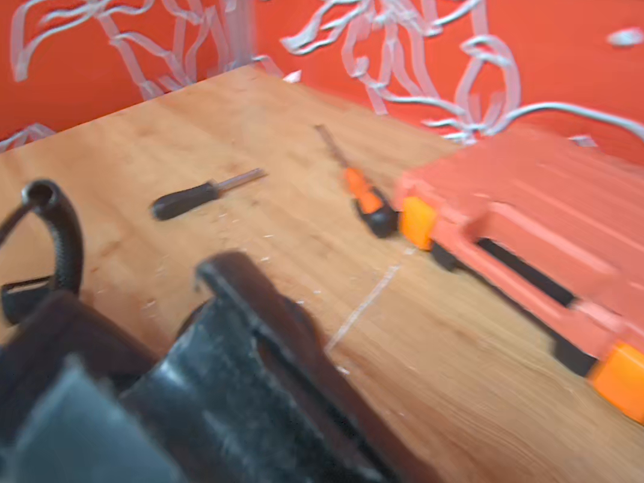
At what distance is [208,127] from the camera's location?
0.610 meters

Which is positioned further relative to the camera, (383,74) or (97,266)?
(383,74)

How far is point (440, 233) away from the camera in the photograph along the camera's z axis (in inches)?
14.06

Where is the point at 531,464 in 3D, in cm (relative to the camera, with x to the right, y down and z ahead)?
(12.8, 12.8, 25.3)

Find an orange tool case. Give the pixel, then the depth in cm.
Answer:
[602,271], 29.5 cm

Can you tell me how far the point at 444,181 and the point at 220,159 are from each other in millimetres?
300

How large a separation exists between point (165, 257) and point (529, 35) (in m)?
0.462

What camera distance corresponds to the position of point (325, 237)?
415mm

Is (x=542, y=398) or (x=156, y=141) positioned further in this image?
(x=156, y=141)

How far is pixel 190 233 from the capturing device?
16.71 inches

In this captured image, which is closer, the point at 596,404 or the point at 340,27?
the point at 596,404

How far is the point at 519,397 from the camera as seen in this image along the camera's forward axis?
0.937ft

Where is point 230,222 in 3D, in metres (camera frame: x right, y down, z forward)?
(-0.102, -0.019, 0.436)

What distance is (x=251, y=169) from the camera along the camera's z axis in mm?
519

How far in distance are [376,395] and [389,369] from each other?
0.024 m

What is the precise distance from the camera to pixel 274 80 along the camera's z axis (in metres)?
0.752

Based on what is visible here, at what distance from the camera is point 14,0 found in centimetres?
55.4

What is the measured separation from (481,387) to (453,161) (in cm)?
20.5
